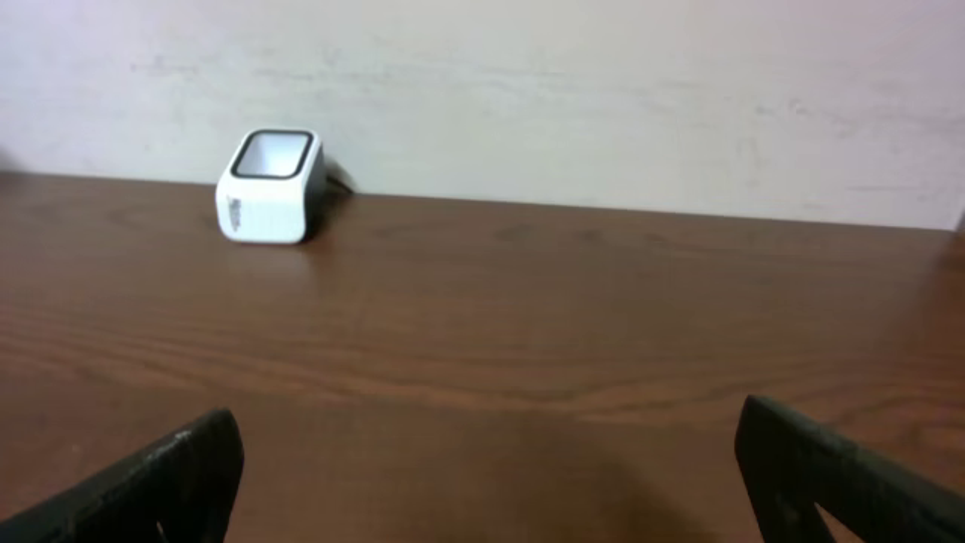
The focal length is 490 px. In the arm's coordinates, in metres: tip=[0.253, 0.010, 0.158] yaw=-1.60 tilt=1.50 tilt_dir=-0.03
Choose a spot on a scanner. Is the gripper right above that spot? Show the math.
Scanner: at (272, 184)
Spot straight below the gripper: below the image
Gap right in the image ≈ -0.202 m
Gap up in the image ≈ 0.387 m
Image right, in the arm's axes = (cos(yaw), sin(yaw)) = (cos(-1.60), sin(-1.60)) = (-0.029, -1.000)
Image up, in the arm's axes = (-sin(yaw), cos(yaw)) = (1.000, -0.029)
Move = gap right × image right + gap up × image up = -0.202 × (-0.029, -1.000) + 0.387 × (1.000, -0.029) = (0.393, 0.191) m
Target = tip + move = (0.253, 0.010) + (0.393, 0.191) = (0.646, 0.201) m
Length of the move = √(0.393² + 0.191²) = 0.437 m
Lined up (within 0.02 m)? 0.437 ≥ 0.02, so no
